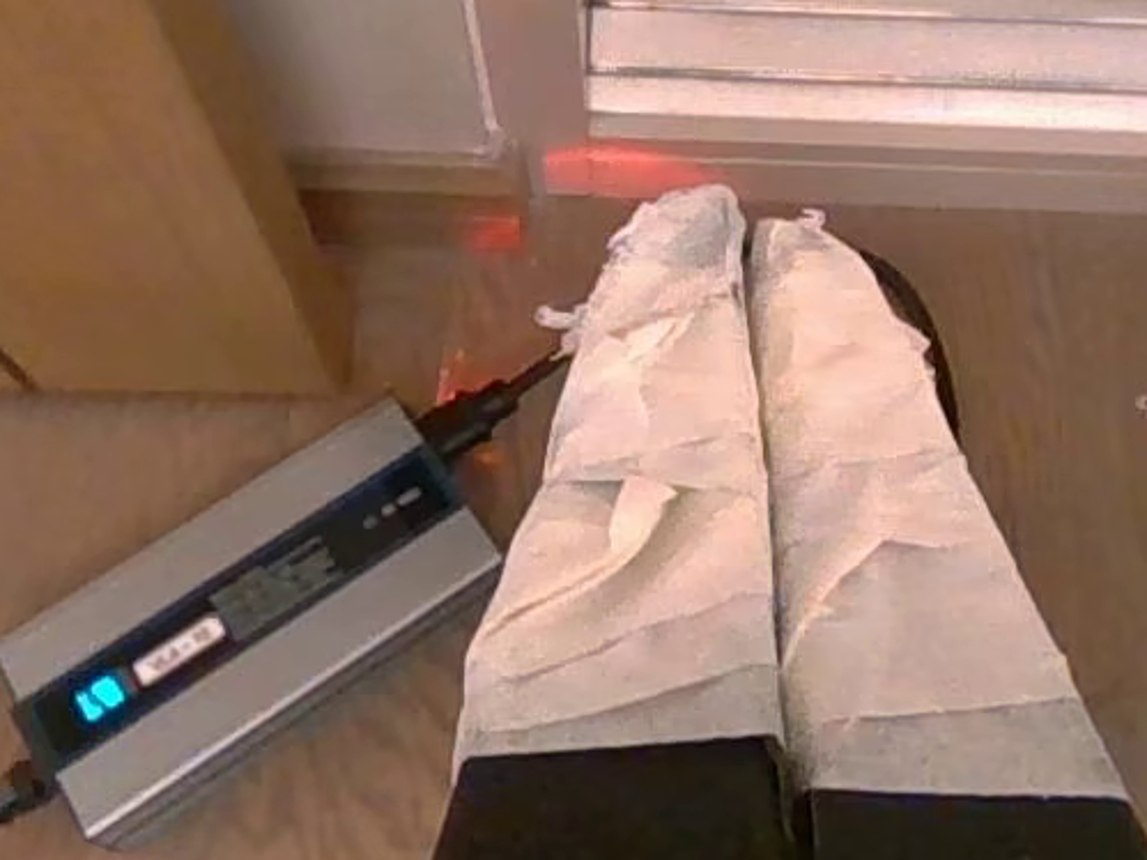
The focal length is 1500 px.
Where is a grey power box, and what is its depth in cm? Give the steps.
Position in the image: (293, 585)
Edges: (35, 760), (461, 492)
Apparent span = sqrt((461 - 35)**2 + (760 - 492)**2) = 503 px
Real span ~ 21.3 cm
Depth = focal length * real span / apparent span = 1500 * 21.3 / 503 = 63.5 cm
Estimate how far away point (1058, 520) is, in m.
0.720
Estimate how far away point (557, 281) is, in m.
0.777
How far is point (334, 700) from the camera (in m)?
0.693
